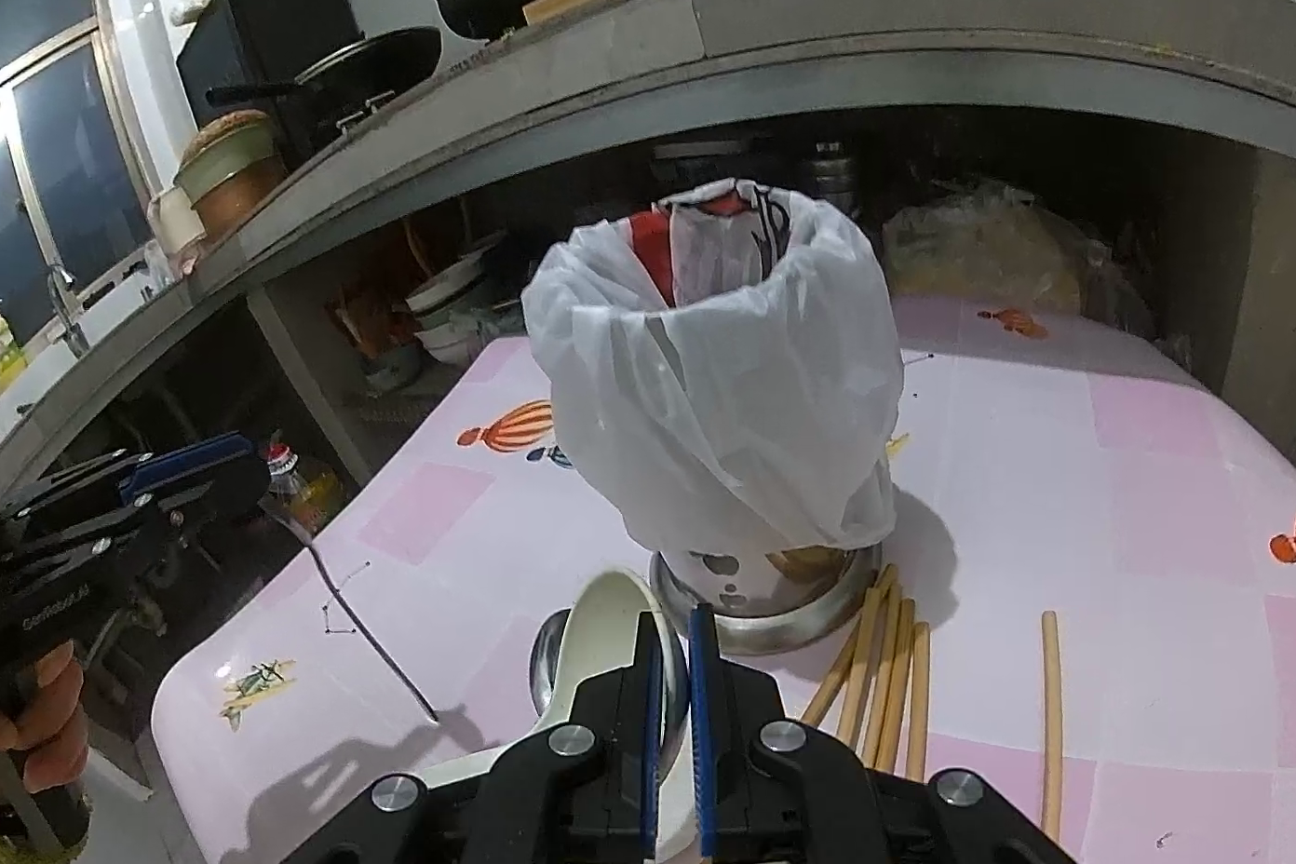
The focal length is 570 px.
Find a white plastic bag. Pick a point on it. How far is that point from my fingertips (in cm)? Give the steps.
Where the fingertips would meet: at (675, 646), depth ≈ 12.9 cm
White plastic bag: at (735, 417), depth ≈ 16.6 cm
Forward = object depth - fingertip depth = 16.6 - 12.9 = 3.7 cm
Right of the fingertips ≈ 1.8 cm
Down from the fingertips ≈ -5.7 cm
Distance = √(forward² + right² + down²) = √(3.7² + 1.8² + (-5.7)²) = 7.0 cm
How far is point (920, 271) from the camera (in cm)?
45.8
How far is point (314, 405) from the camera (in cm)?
102.9
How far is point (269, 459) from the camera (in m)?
1.030
